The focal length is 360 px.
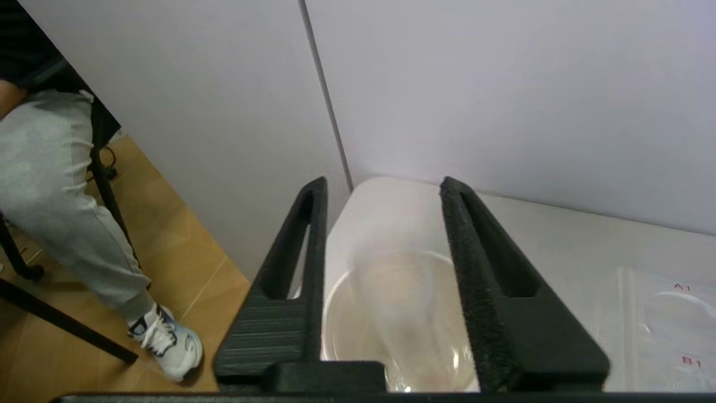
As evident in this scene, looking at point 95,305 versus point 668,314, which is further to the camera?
point 95,305

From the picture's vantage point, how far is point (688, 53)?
0.629 feet

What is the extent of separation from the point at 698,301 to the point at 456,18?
0.784 feet

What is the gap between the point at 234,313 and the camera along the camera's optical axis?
1185mm

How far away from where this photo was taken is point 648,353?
0.216 m

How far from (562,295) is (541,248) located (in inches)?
1.65

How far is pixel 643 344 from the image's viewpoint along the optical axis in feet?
0.722

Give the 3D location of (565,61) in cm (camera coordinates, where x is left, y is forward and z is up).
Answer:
(-12.9, 22.0, 8.4)

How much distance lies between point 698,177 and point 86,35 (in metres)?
0.603

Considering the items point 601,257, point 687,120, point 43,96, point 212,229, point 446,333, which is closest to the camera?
point 446,333

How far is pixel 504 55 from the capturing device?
0.760ft

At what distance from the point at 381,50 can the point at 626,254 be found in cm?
23.6

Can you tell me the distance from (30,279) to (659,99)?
78.85 inches

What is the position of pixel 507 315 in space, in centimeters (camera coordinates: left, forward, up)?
(-3.1, 7.3, -2.4)

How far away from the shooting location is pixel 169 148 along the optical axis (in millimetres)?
567

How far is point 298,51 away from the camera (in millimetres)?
300

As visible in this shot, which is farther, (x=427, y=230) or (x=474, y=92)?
(x=427, y=230)

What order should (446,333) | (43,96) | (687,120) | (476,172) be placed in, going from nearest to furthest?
(446,333), (687,120), (476,172), (43,96)

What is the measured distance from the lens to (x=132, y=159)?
188.6 centimetres

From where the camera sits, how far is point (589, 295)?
0.251 meters

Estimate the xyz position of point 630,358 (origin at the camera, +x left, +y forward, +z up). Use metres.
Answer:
(-0.169, 0.218, -0.097)

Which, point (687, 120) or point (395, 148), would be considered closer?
point (687, 120)

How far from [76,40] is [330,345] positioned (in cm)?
49.5
